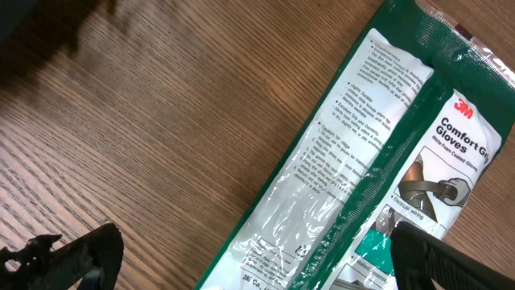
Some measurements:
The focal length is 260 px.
side offset the package @ (396, 146) ... Right: 9.3 centimeters
